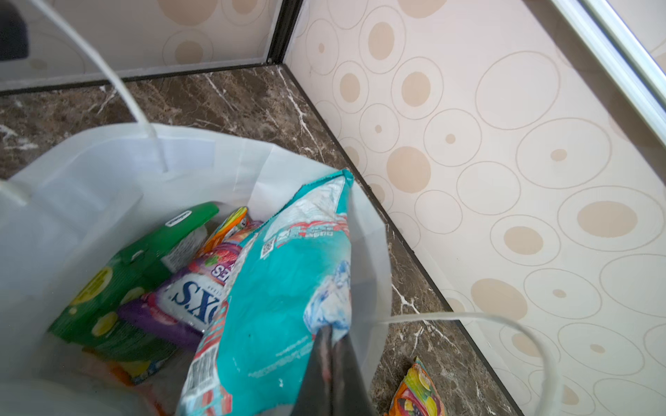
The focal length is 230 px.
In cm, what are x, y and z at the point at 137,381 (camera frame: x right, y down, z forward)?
(-20.2, 16.8, 24.2)

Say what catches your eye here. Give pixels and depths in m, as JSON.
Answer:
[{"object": "teal snack packet", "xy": [284, 296], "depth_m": 0.110}, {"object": "green packet", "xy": [136, 275], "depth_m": 0.197}]

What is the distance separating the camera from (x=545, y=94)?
33.8cm

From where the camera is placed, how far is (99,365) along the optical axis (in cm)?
22.1

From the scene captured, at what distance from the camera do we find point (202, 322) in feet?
0.65

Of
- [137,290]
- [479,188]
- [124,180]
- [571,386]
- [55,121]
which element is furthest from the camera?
[571,386]

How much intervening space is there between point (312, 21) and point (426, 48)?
11.01 inches

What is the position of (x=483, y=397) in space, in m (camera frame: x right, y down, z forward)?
(0.335, 0.395, 0.522)

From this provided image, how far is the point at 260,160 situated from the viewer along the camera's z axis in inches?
7.47

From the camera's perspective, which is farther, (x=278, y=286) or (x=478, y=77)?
(x=478, y=77)

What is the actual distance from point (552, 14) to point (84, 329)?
0.58 meters

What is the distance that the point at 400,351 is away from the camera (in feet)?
1.52

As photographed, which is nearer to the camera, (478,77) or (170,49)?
(478,77)

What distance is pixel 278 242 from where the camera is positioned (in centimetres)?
14.1

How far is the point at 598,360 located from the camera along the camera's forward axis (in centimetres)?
43.6

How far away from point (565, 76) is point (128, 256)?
541 millimetres

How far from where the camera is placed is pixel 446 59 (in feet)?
1.31

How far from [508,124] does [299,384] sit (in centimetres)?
45.7
